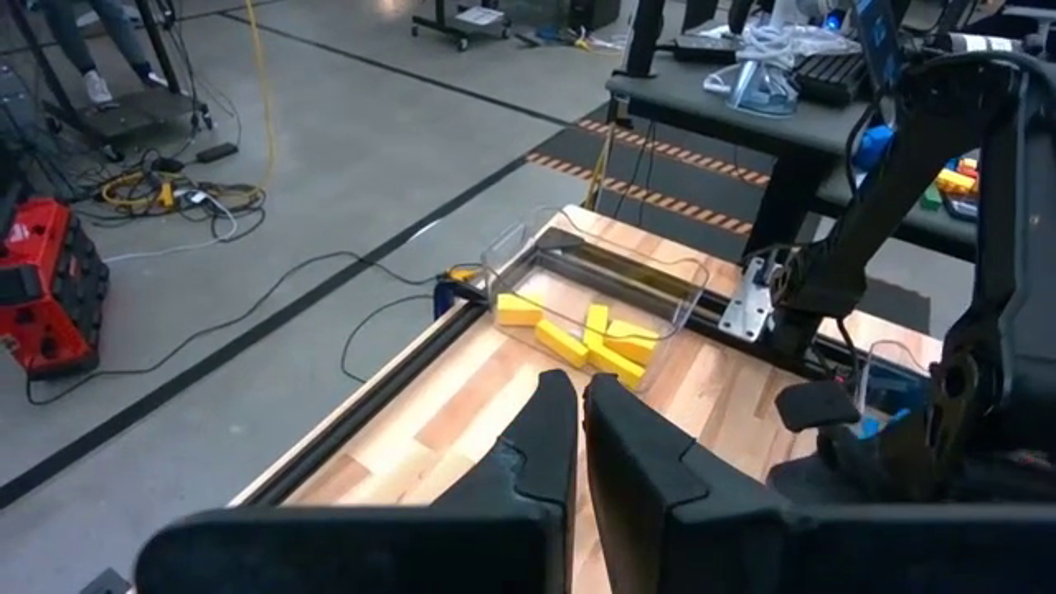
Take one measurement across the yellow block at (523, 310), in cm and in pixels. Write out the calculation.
Actual span ≈ 6.0 cm
Opposite edges: (495, 310), (542, 310)
Span in the image = 542 - 495 = 47 px
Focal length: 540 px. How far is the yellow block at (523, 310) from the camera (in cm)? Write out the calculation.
Distance = focal length * actual span / span in the image = 540 * 6.0 / 47 = 68.9 cm
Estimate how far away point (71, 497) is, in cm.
138.5
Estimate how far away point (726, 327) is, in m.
0.707
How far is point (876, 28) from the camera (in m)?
1.004
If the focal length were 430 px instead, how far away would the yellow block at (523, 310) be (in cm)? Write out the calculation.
Distance = focal length * actual span / span in the image = 430 * 6.0 / 47 = 54.9 cm
